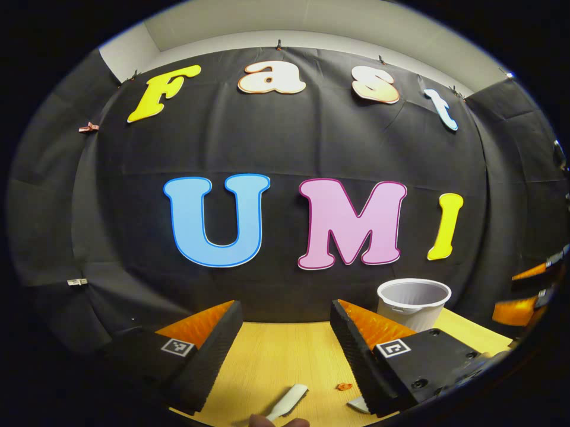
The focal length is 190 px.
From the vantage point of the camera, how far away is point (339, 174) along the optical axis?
513 mm

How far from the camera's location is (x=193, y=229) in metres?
0.499

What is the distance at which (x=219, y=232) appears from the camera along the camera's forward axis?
508 millimetres

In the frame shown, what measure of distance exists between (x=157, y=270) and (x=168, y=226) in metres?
0.189

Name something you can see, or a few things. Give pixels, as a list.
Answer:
- tiny orange scrap [344, 386]
- broom [287, 402]

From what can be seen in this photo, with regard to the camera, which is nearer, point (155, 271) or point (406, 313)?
point (406, 313)

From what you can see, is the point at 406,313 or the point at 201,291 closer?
the point at 406,313

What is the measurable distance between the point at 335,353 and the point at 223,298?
1.358 ft

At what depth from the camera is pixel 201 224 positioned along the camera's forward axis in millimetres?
501

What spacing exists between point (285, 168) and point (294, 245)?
0.246 m

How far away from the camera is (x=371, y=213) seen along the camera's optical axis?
1.723ft

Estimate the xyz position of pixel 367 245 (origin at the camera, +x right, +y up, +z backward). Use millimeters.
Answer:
(259, -112, -547)

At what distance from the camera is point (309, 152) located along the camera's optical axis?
19.83 inches

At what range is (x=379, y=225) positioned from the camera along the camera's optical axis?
52.9 cm

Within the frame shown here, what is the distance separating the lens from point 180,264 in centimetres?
50.9

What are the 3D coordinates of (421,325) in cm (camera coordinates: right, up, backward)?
(35.8, -33.0, -31.3)

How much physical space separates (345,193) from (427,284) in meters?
0.433

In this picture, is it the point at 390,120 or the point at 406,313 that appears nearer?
the point at 406,313
